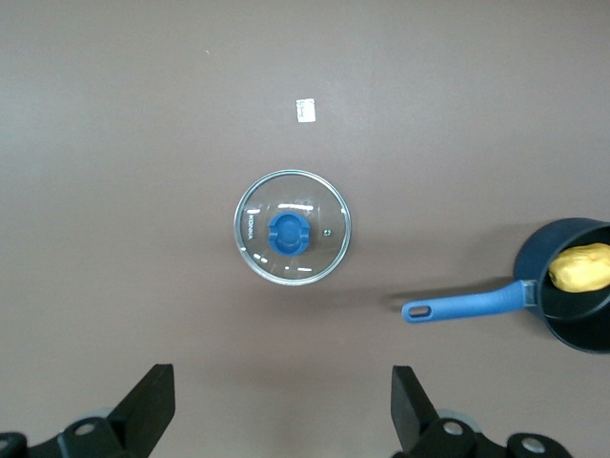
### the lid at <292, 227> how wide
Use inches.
Approximately 6.7 in.

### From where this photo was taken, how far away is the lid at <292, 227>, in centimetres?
Approximately 49.7 cm.

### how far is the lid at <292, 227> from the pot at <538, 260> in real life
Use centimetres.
Approximately 32.2 cm.

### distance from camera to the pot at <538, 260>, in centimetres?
Approximately 47.1 cm.

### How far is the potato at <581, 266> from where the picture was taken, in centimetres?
Approximately 47.1 cm.

